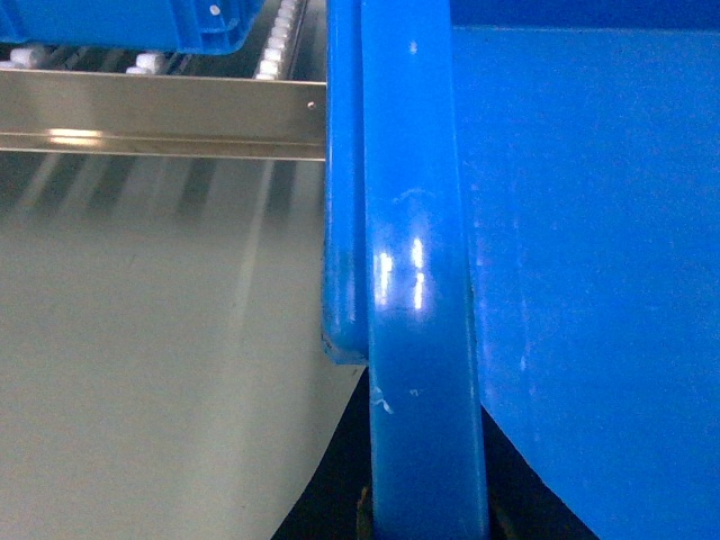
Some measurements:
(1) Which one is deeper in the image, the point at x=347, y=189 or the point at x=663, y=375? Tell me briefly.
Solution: Farther: the point at x=663, y=375
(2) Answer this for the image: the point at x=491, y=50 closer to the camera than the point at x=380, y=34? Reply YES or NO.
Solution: NO
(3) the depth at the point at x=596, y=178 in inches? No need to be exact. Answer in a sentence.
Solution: That's 10 in.
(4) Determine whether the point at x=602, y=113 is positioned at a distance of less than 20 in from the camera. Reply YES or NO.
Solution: YES
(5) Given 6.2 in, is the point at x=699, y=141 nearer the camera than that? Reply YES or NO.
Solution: NO
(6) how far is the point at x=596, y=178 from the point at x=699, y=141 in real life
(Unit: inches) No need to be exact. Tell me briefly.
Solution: Best guess: 3 in.
